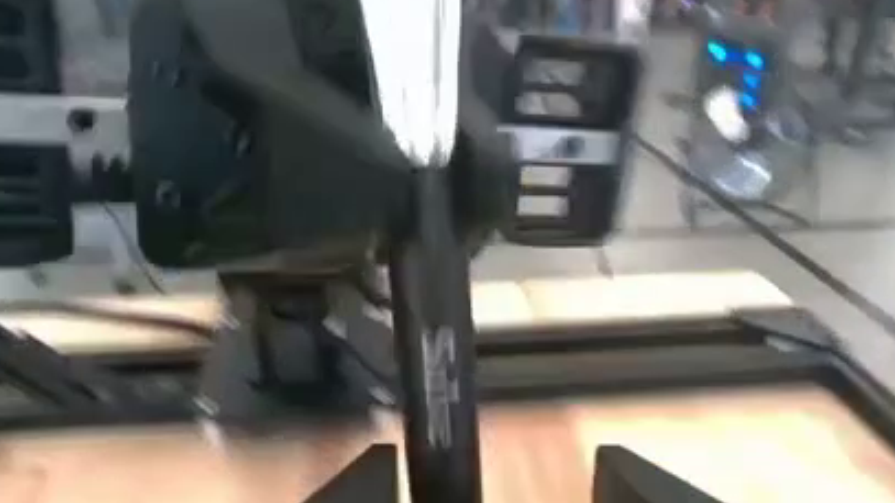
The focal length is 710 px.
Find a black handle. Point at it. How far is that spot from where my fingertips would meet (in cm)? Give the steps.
Where the fingertips would meet: pixel (497, 466), depth ≈ 10.9 cm
Black handle: pixel (429, 262), depth ≈ 10.2 cm
Ahead = object depth - fingertip depth = 10.2 - 10.9 = -0.7 cm
Right of the fingertips ≈ -1.0 cm
Down from the fingertips ≈ -3.0 cm
Distance = √(ahead² + right² + down²) = √((-0.7)² + (-1.0)² + (-3.0)²) = 3.2 cm
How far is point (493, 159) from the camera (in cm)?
10.0
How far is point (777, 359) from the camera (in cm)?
48.9
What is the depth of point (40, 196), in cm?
15.7
